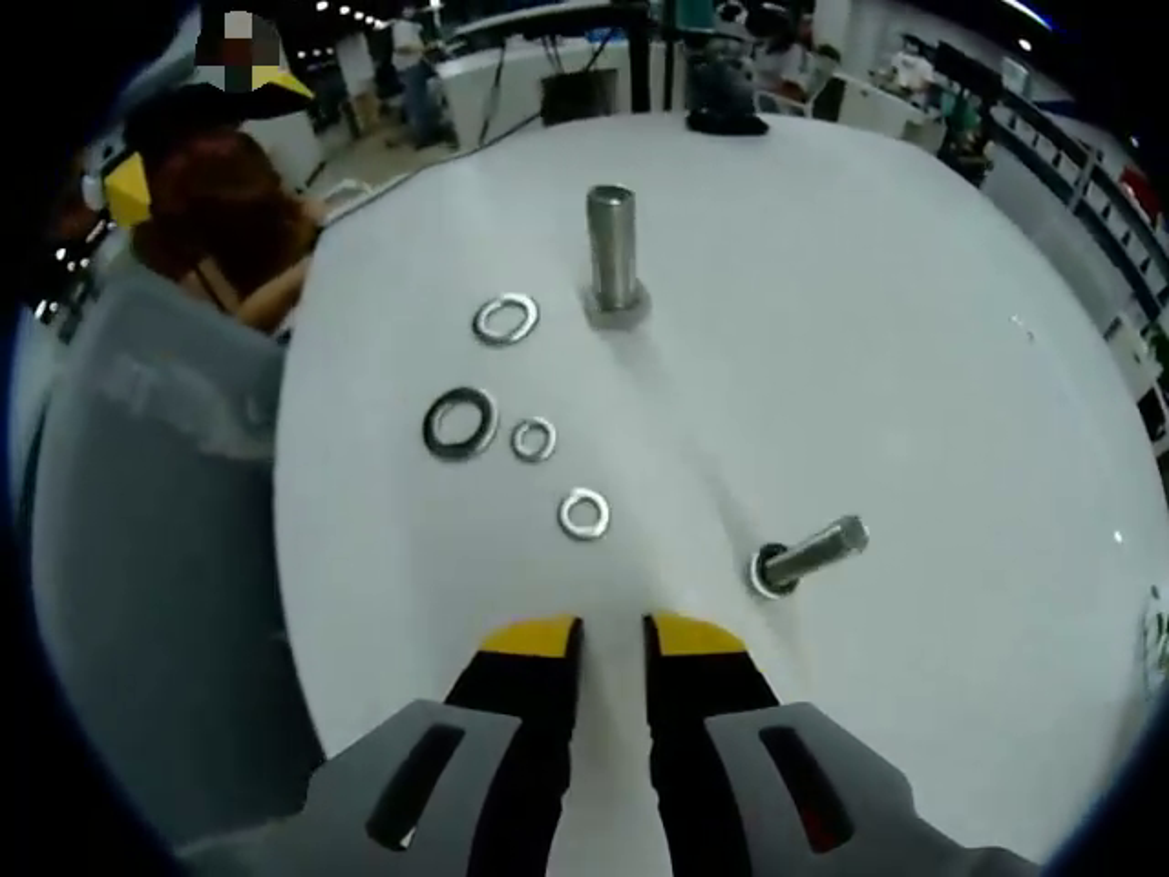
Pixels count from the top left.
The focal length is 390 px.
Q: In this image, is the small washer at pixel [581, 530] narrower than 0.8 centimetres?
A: No
